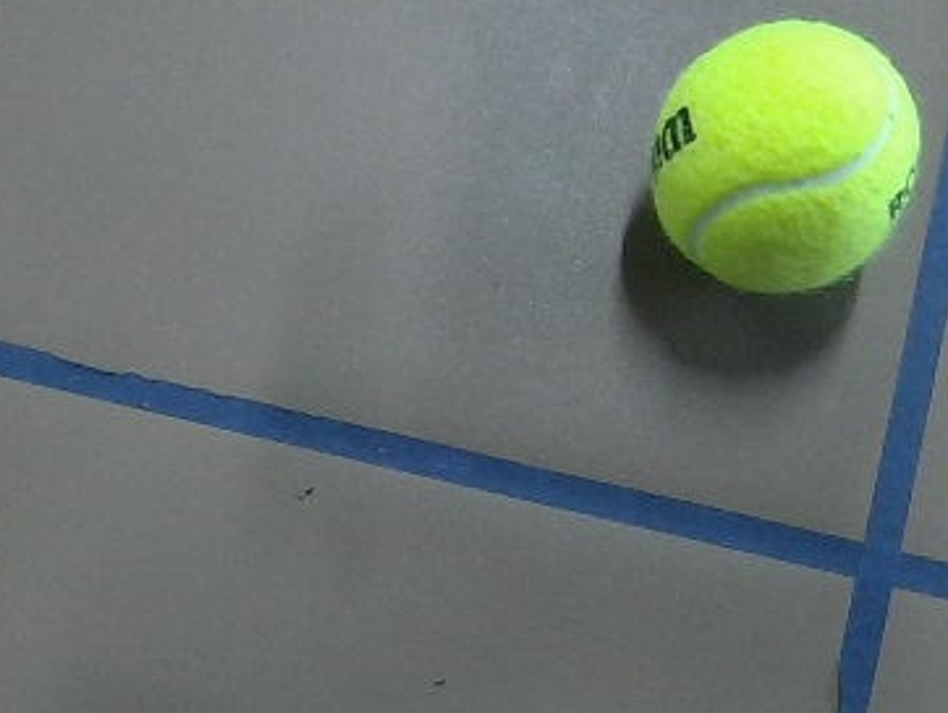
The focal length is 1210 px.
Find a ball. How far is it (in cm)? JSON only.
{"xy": [789, 132], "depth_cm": 28.6}
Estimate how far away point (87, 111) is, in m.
0.36
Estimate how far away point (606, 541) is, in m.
0.34
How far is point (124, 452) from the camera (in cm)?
35.1
